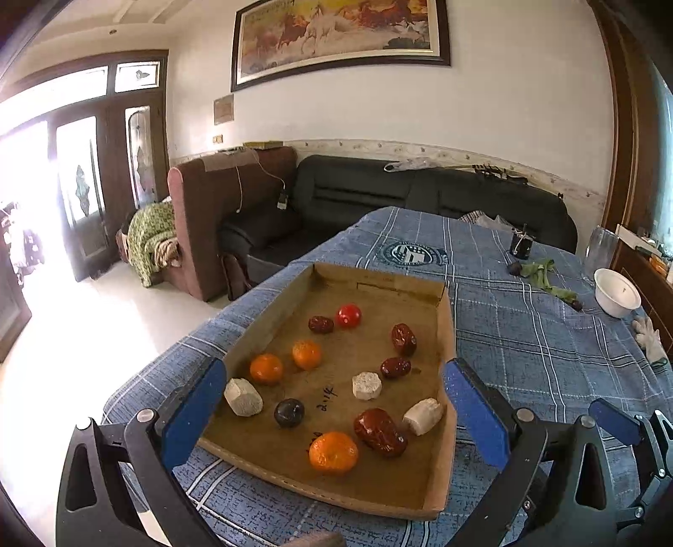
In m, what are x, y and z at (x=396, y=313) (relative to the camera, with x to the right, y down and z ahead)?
(0.083, 0.040, 0.342)

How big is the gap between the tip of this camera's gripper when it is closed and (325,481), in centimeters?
11.8

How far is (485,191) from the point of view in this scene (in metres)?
1.188

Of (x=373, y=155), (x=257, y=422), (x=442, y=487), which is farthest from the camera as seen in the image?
(x=373, y=155)

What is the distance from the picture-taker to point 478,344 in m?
0.293

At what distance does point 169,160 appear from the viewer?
2.579 metres

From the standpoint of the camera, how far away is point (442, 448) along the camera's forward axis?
0.160 metres

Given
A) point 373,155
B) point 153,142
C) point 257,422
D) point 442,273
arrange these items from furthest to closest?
1. point 153,142
2. point 373,155
3. point 442,273
4. point 257,422

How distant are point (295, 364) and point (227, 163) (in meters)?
1.458

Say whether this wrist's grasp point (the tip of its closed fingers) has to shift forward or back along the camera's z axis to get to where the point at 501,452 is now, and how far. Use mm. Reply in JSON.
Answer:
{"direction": "back", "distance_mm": 77}

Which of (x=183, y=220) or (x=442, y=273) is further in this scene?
(x=183, y=220)

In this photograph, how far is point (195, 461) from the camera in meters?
0.150

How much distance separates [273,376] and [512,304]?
0.379 meters

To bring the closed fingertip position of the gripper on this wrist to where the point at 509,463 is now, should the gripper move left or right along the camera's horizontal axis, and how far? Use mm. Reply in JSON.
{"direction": "right", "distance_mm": 46}

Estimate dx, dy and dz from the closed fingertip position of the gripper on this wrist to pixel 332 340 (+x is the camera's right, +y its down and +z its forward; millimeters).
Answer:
(-3, 31, 164)

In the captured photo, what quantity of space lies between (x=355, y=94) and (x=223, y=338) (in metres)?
1.813

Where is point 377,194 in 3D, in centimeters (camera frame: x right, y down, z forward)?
(24.9, -52.7, 145.4)

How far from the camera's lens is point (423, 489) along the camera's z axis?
143 mm

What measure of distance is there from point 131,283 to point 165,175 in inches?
63.55

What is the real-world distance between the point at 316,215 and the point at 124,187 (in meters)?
2.468

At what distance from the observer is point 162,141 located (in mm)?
2354

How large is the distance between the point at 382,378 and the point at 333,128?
6.080 feet

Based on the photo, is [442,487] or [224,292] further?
[224,292]

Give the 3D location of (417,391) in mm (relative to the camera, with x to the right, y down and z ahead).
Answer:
(81, 107, 232)

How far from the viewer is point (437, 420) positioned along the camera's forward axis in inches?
7.25

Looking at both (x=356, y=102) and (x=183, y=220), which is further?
(x=356, y=102)

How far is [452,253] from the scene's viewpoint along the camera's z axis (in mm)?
520
